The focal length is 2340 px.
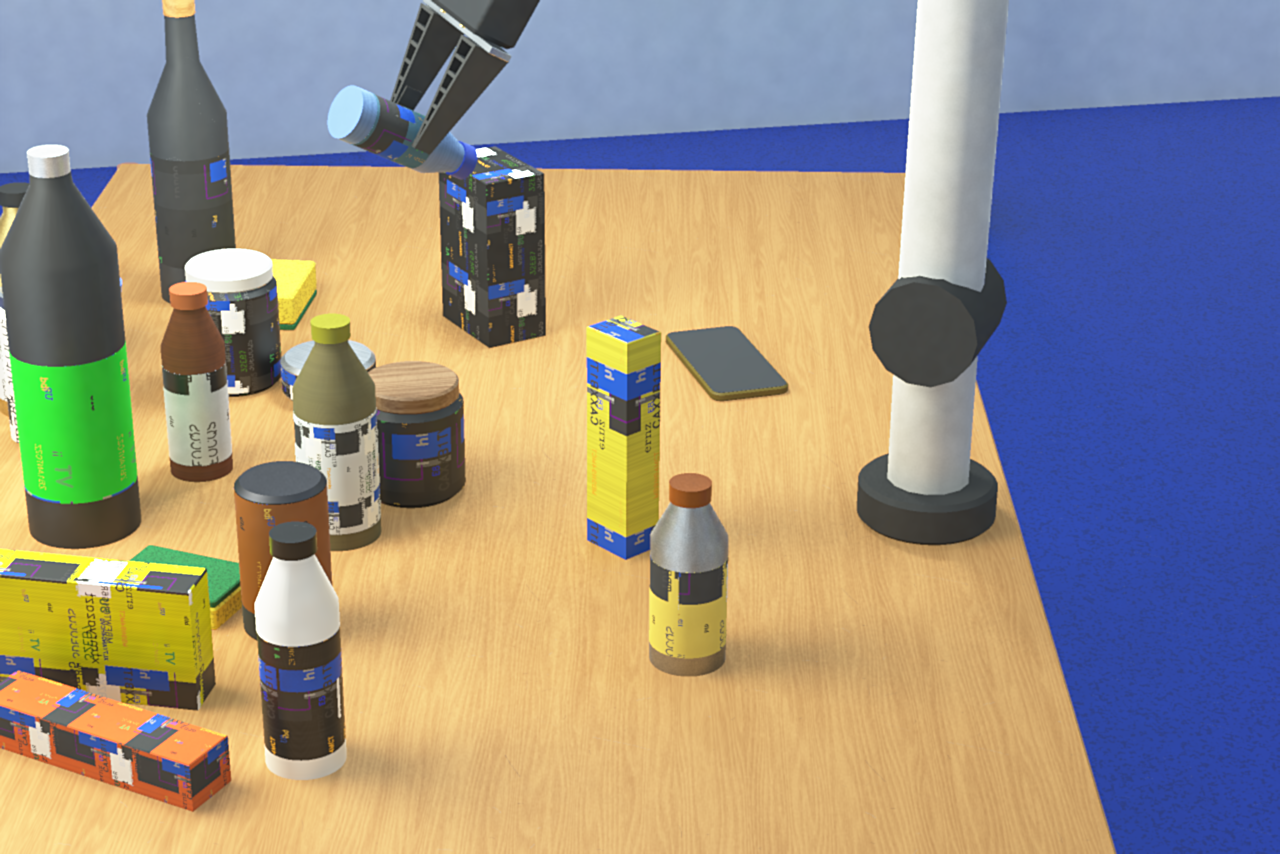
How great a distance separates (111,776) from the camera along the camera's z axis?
152.9cm

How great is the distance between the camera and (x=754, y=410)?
2087 millimetres

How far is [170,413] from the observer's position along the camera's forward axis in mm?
1928

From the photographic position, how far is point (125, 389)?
181.8 centimetres

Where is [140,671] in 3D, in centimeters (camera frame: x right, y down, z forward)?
(-34.3, 16.8, 161.2)

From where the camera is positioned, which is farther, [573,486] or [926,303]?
[573,486]

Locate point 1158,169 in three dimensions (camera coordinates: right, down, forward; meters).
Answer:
(1.203, -0.597, 5.437)

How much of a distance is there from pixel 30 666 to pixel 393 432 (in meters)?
0.370

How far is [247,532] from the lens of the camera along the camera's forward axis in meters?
1.664

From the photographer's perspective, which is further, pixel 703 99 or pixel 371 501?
pixel 703 99

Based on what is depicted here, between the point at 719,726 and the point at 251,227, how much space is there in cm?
110.6

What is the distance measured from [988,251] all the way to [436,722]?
11.421 feet

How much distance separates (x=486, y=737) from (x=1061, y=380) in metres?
2.872

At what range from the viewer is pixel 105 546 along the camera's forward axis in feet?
6.034

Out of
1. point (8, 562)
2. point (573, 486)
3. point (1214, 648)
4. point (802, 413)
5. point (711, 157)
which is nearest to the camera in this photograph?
point (8, 562)

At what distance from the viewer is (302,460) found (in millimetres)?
1814

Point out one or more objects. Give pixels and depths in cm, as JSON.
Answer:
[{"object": "bottle", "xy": [69, 363], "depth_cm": 177.0}]

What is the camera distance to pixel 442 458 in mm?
1890
